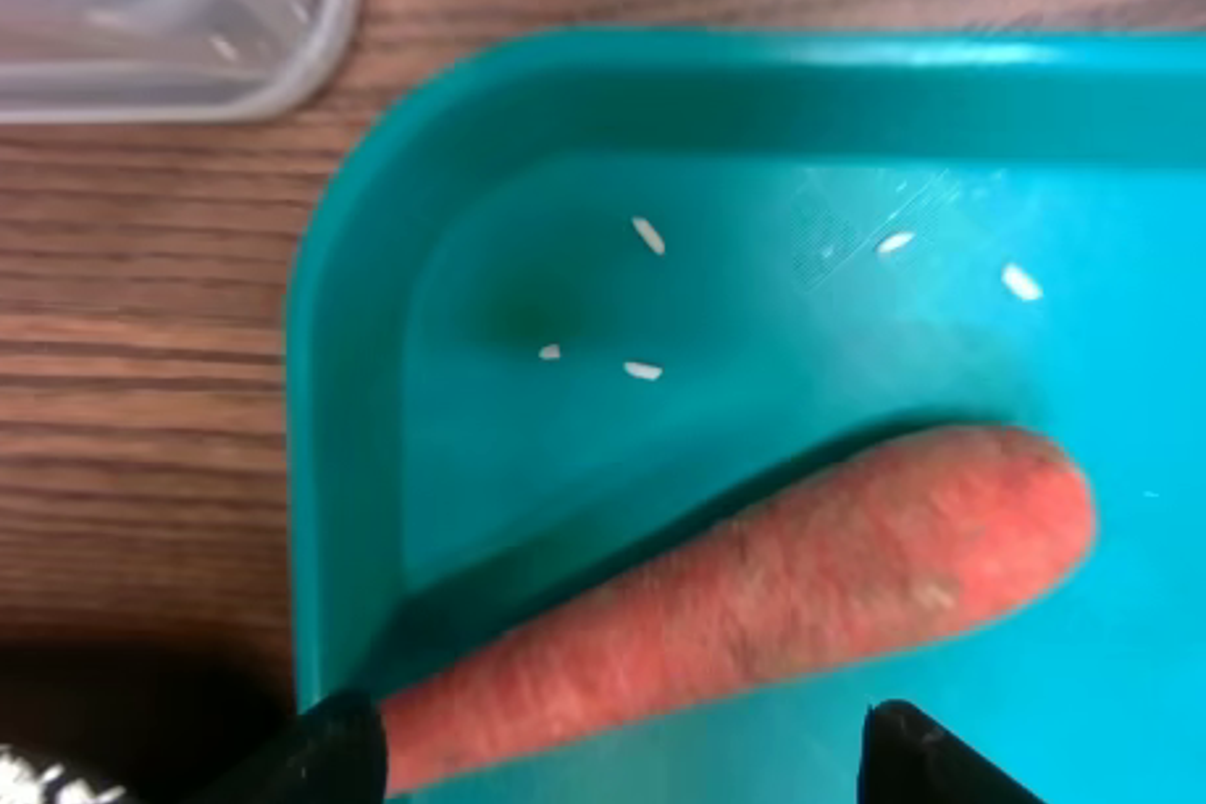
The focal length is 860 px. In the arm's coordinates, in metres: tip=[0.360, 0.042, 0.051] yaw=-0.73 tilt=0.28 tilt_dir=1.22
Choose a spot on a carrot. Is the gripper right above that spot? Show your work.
Carrot: at (781, 603)
Spot straight below the gripper: (639, 633)
Gap right in the picture ≈ 0.019 m
Gap up in the picture ≈ 0.007 m
Picture right, in the arm's axes = (cos(yaw), sin(yaw)) = (cos(-0.73), sin(-0.73)) = (0.745, -0.667)
Picture up, in the arm's axes = (-sin(yaw), cos(yaw)) = (0.667, 0.745)
Move = gap right · picture right + gap up · picture up = 0.019 · (0.745, -0.667) + 0.007 · (0.667, 0.745) = (0.019, -0.007) m
Target = tip + move = (0.360, 0.042) + (0.019, -0.007) = (0.379, 0.035) m
Distance to move = √(0.019² + (-0.007)²) = 0.02025 m
Lined up (within 0.02 m)? 0.02025 ≥ 0.02, so no
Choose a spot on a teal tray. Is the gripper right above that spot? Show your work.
Teal tray: at (350, 353)
Spot straight below the gripper: (639, 633)
Gap right in the picture ≈ -0.047 m
Gap up in the picture ≈ 0.038 m
Picture right, in the arm's axes = (cos(yaw), sin(yaw)) = (cos(-0.73), sin(-0.73)) = (0.745, -0.667)
Picture up, in the arm's axes = (-sin(yaw), cos(yaw)) = (0.667, 0.745)
Move = gap right · picture right + gap up · picture up = -0.047 · (0.745, -0.667) + 0.038 · (0.667, 0.745) = (-0.010, 0.060) m
Target = tip + move = (0.360, 0.042) + (-0.010, 0.060) = (0.350, 0.102) m
Distance to move = √((-0.010)² + 0.060²) = 0.061 m
Lined up (within 0.02 m)? 0.061 ≥ 0.02, so no
